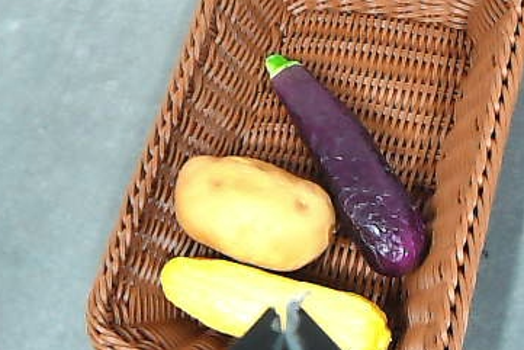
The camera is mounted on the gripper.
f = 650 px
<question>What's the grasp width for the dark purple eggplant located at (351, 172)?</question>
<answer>My estimate is 3.4 cm.</answer>
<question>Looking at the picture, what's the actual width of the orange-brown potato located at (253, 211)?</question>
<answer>It's about 5.5 cm across.</answer>
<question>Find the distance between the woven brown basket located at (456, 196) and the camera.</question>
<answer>Roughly 34.8 cm from the viewpoint.</answer>
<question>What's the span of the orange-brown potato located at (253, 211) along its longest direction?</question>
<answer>Around 9.1 cm, longest side.</answer>
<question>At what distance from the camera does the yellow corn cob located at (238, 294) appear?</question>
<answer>Somewhere near 34.8 cm.</answer>
